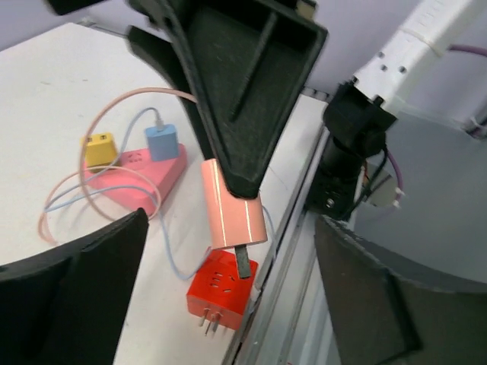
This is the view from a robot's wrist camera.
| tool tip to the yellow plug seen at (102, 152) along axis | 19.8 cm |
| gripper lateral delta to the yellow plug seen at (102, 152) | left 18.2 cm |
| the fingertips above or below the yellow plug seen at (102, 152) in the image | below |
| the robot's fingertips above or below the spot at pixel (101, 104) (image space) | below |
